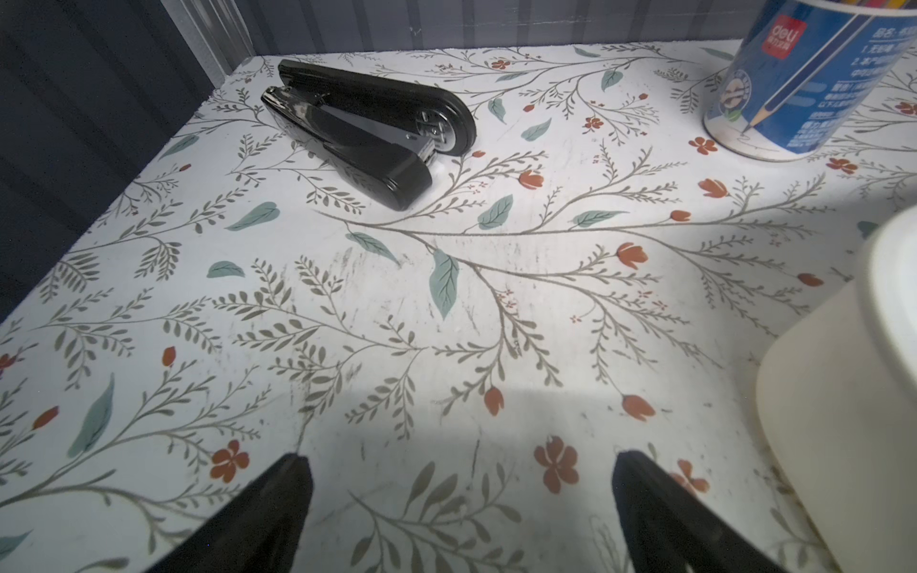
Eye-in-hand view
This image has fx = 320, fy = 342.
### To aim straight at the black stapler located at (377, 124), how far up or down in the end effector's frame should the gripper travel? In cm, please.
up by 8.1

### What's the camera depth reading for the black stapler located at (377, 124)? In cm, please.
20.9

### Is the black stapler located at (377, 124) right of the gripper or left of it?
left

